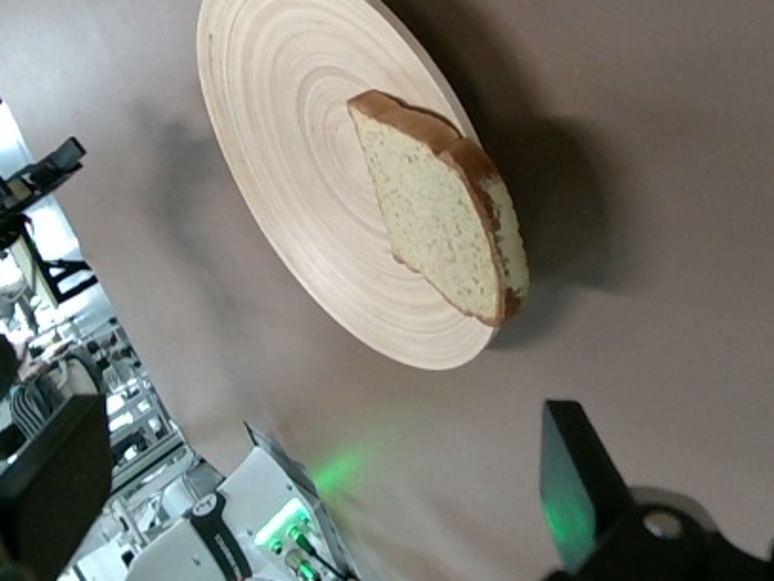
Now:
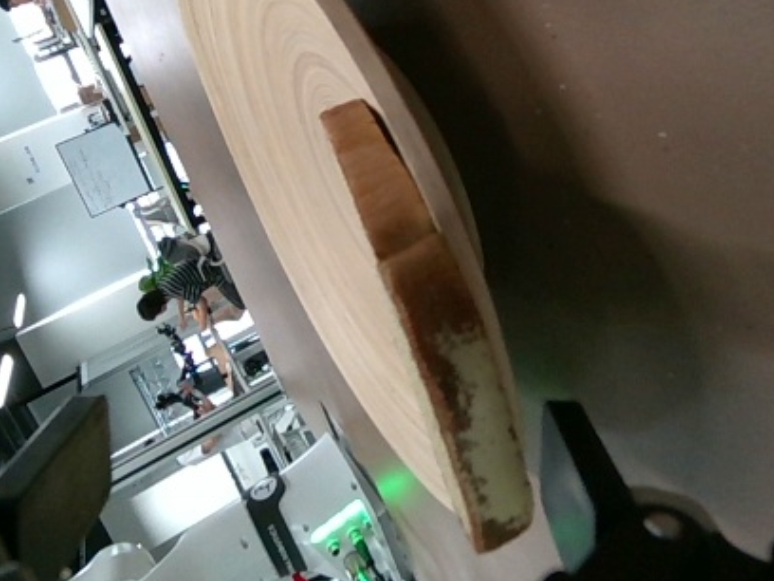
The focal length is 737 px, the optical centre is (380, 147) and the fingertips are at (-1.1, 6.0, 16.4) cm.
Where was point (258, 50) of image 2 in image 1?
[267, 73]
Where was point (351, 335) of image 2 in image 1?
[338, 283]
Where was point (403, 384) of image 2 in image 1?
[393, 305]
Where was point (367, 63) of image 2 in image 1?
[416, 50]
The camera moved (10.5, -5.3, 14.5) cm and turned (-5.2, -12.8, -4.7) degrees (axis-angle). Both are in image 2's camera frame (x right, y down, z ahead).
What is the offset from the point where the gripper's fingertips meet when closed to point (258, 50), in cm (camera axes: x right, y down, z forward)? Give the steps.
In image 1: (267, 73)
Lens distortion: small
Without the rotation = (267, 73) rotated by (5.2, 12.8, 4.7) degrees = (441, 3)
Disparity in x = 441 - 258 = 183 px
Pixels from centre = 441 - 380 = 61 px
Depth = (focal length * move right - pixels from centre * move ahead) / disparity = (737 * 10.5 - 61 * 14.5) / 183 = (7738.5 - 884.5) / 183 = 6854 / 183 = 37.5 cm
Right of the camera = (x - centre x) * depth / focal length = (258 - 380) * 37.5 / 737 = -6.2 cm
Down from the camera = (y - centre y) * depth / focal length = (50 - 147) * 37.5 / 737 = -4.9 cm
Offset = (right, down, depth) - fingertips = (-6.2, -4.9, 37.5) - (-1.1, 6.0, 16.4) = (-5.1, -10.9, 21.1) cm
Is that point where the fingertips would close? no
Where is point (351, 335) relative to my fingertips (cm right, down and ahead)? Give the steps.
In image 1: (338, 283)
Lens distortion: small
Without the rotation = (338, 283) rotated by (5.2, 12.8, 4.7) degrees = (495, 219)
Disparity in x = 495 - 351 = 144 px
Pixels from centre = 495 - 380 = 115 px
Depth = (focal length * move right - pixels from centre * move ahead) / disparity = (737 * 10.5 - 115 * 14.5) / 144 = (7738.5 - 1667.5) / 144 = 6071 / 144 = 42.2 cm
Right of the camera = (x - centre x) * depth / focal length = (351 - 380) * 42.2 / 737 = -1.7 cm
Down from the camera = (y - centre y) * depth / focal length = (335 - 147) * 42.2 / 737 = 10.8 cm
Offset = (right, down, depth) - fingertips = (-1.7, 10.8, 42.2) - (-1.1, 6.0, 16.4) = (-0.6, 4.8, 25.8) cm
Is that point where the fingertips would close? no
